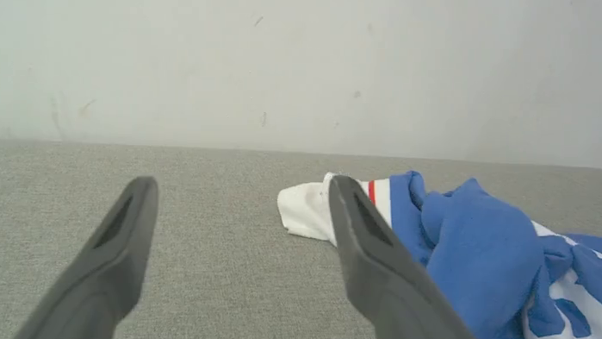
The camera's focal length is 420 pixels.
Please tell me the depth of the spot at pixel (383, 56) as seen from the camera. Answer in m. 0.572 m
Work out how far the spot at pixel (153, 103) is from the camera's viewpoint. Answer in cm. 52.4 cm
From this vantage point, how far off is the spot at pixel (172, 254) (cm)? 27.8 cm
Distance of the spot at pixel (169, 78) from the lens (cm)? 51.2 cm
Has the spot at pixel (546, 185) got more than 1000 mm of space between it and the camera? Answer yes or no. no
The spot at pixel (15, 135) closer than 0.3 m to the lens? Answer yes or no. no
